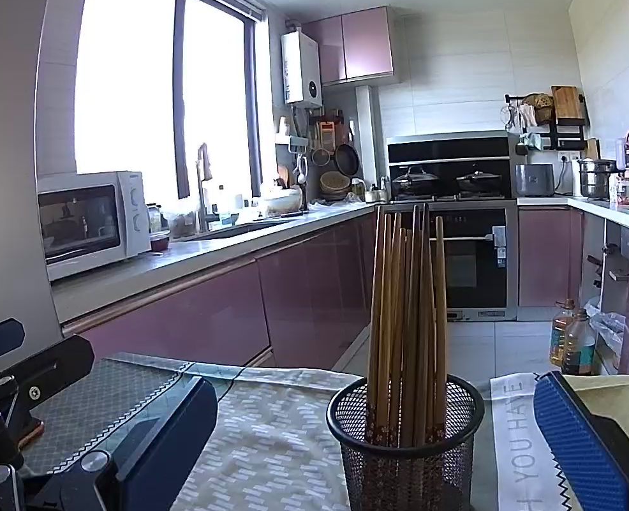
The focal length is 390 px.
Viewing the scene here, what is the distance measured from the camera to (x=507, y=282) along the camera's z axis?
222.9 cm

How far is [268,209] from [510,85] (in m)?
1.958

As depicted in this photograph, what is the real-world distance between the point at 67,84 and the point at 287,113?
1.665 m

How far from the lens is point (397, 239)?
0.897 ft

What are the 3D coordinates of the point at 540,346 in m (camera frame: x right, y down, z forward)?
(1.235, 0.500, 1.861)

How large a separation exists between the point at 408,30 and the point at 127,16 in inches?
83.07

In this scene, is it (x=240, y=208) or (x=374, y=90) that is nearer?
(x=240, y=208)

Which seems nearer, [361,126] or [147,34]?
[147,34]

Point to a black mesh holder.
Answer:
(404, 474)

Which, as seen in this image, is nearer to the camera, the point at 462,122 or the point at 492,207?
the point at 492,207

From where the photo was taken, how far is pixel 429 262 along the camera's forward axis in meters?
0.260

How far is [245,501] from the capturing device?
10.11 inches

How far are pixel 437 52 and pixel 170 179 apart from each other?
214.4 centimetres

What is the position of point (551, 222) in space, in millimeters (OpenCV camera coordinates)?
(1407, -210, 2035)

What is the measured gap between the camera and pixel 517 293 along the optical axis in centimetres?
220.9

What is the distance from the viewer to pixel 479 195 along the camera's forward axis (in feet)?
7.582

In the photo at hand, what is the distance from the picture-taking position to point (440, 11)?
248.8 centimetres

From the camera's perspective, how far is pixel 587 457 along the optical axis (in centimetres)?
6.2
